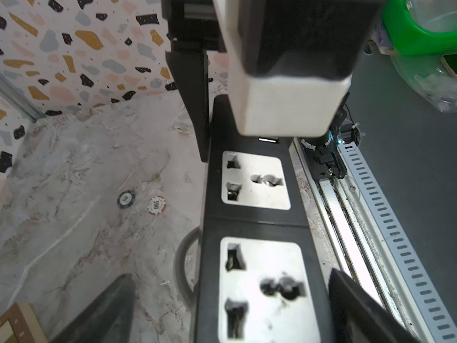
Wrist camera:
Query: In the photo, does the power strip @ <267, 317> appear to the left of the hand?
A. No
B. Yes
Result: A
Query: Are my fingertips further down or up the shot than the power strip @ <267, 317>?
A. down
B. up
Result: B
